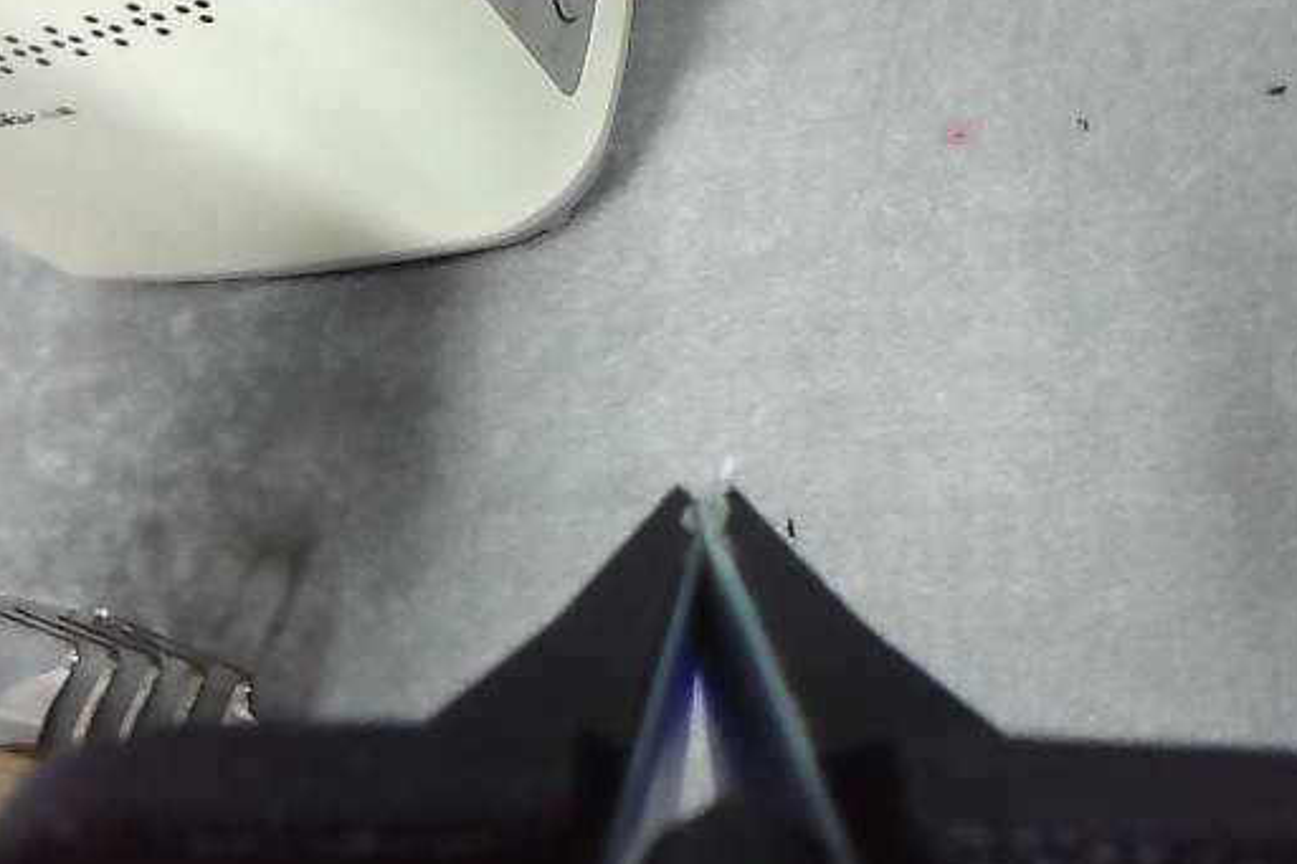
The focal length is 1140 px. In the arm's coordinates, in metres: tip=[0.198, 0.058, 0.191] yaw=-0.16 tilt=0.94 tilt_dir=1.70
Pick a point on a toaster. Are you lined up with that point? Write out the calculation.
Toaster: at (224, 64)
Going straight down, the gripper lands at: (980, 738)
Offset right in the picture ~ -0.150 m
Offset up in the picture ~ 0.147 m
Picture right, in the arm's axes = (cos(yaw), sin(yaw)) = (cos(-0.16), sin(-0.16)) = (0.987, -0.159)
Picture up, in the arm's axes = (-sin(yaw), cos(yaw)) = (0.159, 0.987)
Move = offset right * picture right + offset up * picture up = -0.150 * (0.987, -0.159) + 0.147 * (0.159, 0.987) = (-0.125, 0.169) m
Target = tip + move = (0.198, 0.058) + (-0.125, 0.169) = (0.073, 0.227) m
Distance to move = sqrt((-0.125)**2 + 0.169**2) = 0.210 m
Lined up (within 0.02 m)? 0.210 >= 0.02, so no
